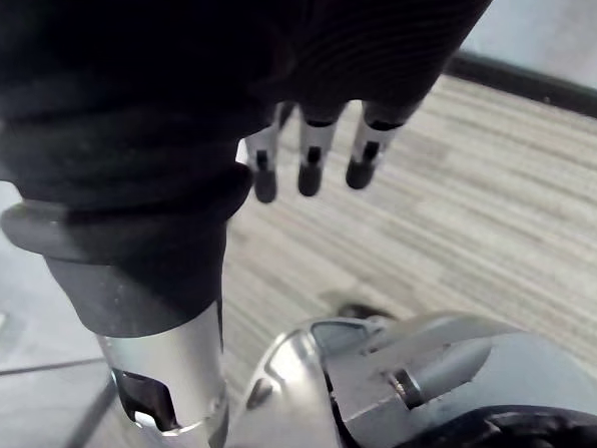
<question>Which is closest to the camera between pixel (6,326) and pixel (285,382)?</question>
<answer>Pixel (285,382) is closest.</answer>
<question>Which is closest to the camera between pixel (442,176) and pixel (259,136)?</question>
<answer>Pixel (259,136) is closest.</answer>
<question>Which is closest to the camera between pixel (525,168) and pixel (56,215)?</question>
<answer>Pixel (56,215) is closest.</answer>
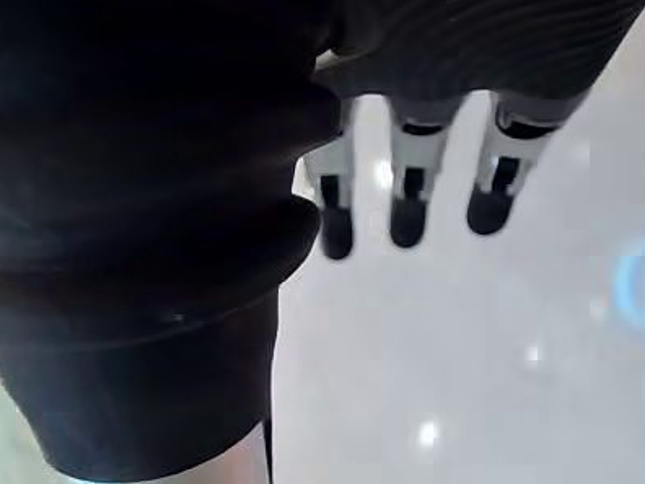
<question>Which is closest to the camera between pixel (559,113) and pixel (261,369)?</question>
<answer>Pixel (261,369) is closest.</answer>
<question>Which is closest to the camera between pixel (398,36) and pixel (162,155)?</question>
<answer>Pixel (162,155) is closest.</answer>
